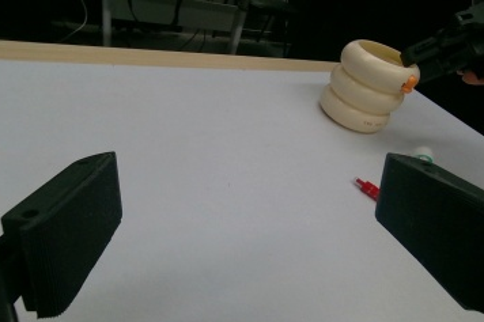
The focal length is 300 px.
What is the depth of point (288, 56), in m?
1.626
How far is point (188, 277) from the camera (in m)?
0.201
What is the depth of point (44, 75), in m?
0.329
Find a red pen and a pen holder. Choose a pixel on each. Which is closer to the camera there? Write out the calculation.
Red pen: pixel (366, 186), depth ~ 31.7 cm
Pen holder: pixel (366, 88), depth ~ 37.6 cm
Depths: 31.7 < 37.6
Closer: red pen
